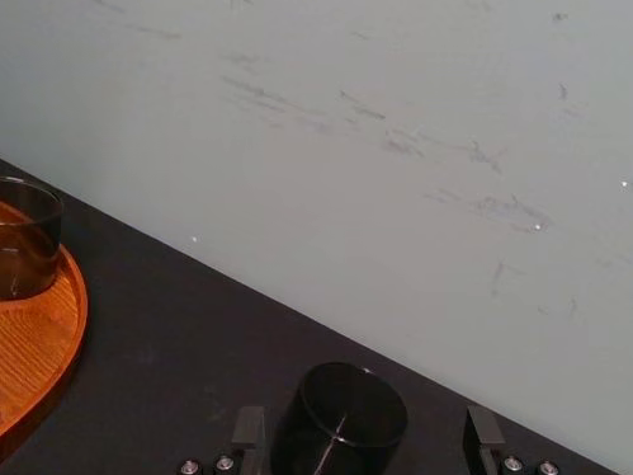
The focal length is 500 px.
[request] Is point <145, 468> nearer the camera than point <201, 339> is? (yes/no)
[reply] Yes.
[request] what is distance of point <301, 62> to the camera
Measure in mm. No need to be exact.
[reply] 411 mm.
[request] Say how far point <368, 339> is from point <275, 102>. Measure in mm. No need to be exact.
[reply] 226 mm.
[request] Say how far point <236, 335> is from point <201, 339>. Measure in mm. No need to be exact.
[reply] 30 mm.
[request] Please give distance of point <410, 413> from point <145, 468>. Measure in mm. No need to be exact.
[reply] 206 mm.
